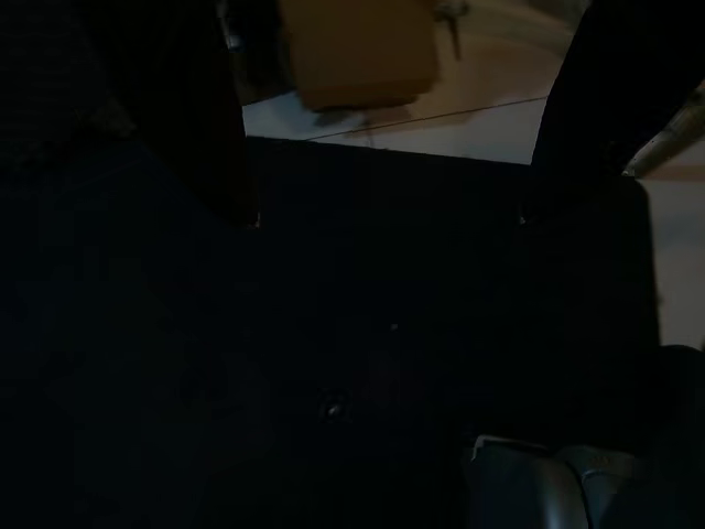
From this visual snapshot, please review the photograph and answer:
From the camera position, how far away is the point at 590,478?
0.203 metres

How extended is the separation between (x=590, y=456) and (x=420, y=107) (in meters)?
0.755

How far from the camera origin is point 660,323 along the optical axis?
59.0 centimetres

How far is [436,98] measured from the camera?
85.5 centimetres

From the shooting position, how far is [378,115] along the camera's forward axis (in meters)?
0.848

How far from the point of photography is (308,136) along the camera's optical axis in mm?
841

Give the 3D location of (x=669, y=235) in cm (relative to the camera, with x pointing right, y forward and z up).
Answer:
(47.4, 64.7, 5.5)

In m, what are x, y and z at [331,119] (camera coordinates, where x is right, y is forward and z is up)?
(-0.044, 0.854, 0.299)

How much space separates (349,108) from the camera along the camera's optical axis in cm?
84.4

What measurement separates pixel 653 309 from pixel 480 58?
0.586 m

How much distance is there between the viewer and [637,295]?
0.608 metres

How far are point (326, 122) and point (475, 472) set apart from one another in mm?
729

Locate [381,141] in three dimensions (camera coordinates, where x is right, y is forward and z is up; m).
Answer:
(0.054, 0.822, 0.246)

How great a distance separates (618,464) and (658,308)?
1.588 feet

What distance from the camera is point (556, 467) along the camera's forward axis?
208mm

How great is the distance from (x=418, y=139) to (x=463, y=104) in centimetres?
12.6

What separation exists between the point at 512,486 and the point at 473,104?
77.7 cm

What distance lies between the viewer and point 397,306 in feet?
1.942
